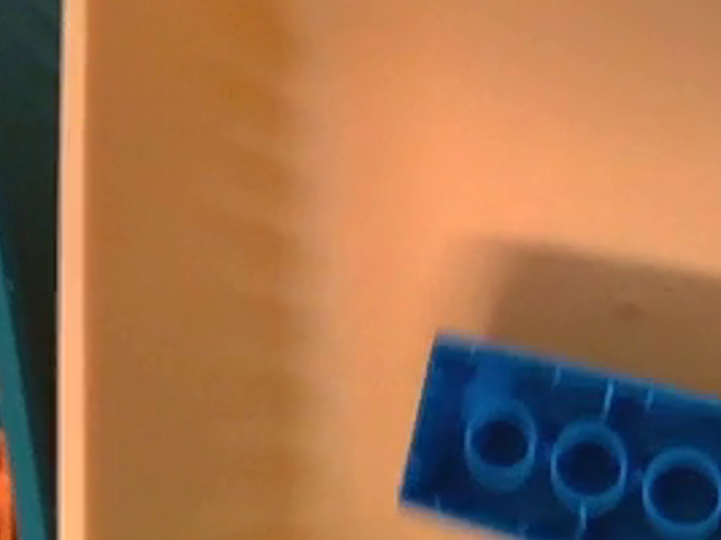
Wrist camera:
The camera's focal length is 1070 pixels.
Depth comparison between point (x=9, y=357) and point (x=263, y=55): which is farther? point (x=263, y=55)
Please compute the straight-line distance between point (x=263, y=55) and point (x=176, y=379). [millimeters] 73 millimeters
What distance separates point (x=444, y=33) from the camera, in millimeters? 223 millimeters
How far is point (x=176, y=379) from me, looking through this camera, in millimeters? 195 millimeters
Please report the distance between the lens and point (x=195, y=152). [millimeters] 207 millimeters
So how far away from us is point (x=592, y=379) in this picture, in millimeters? 174 millimeters
